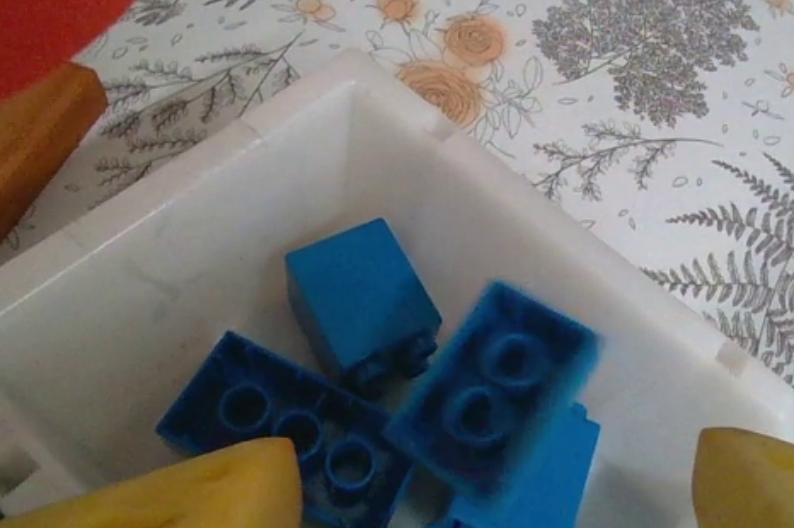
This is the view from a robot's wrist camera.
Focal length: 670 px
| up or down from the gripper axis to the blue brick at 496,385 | down |
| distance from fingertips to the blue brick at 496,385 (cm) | 5.3 |
